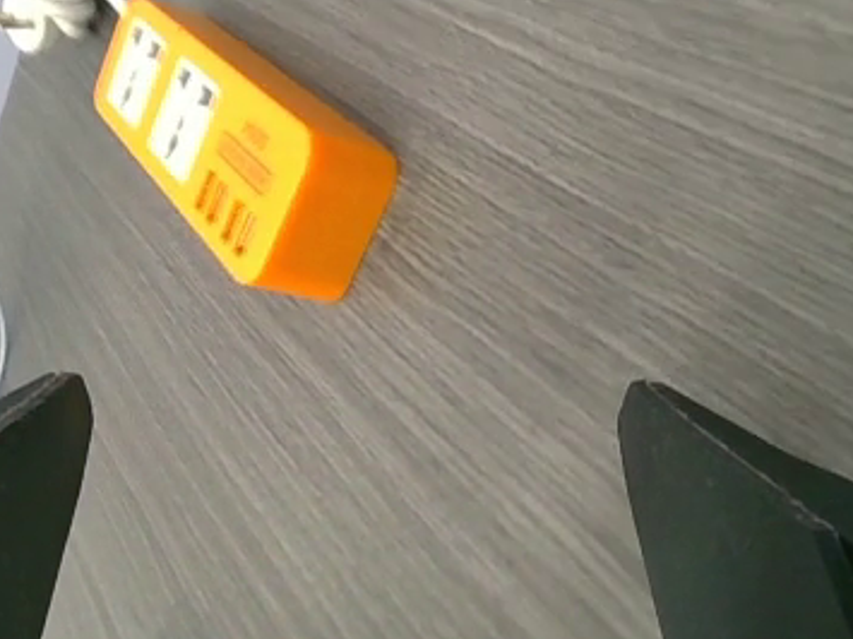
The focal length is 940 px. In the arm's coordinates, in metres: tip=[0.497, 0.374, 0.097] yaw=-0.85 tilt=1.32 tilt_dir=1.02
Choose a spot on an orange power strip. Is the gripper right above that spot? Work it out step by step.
Orange power strip: at (243, 152)
Where the gripper would land: (624, 448)
Gap right in the picture ≈ -0.098 m
Gap up in the picture ≈ 0.093 m
Picture right, in the arm's axes = (cos(yaw), sin(yaw)) = (cos(-0.85), sin(-0.85)) = (0.660, -0.751)
Picture up, in the arm's axes = (-sin(yaw), cos(yaw)) = (0.751, 0.660)
Move = gap right · picture right + gap up · picture up = -0.098 · (0.660, -0.751) + 0.093 · (0.751, 0.660) = (0.005, 0.135) m
New position = tip + move = (0.497, 0.374) + (0.005, 0.135) = (0.502, 0.509) m
Distance to move = √(0.005² + 0.135²) = 0.135 m
Lined up (within 0.02 m)? 0.135 ≥ 0.02, so no
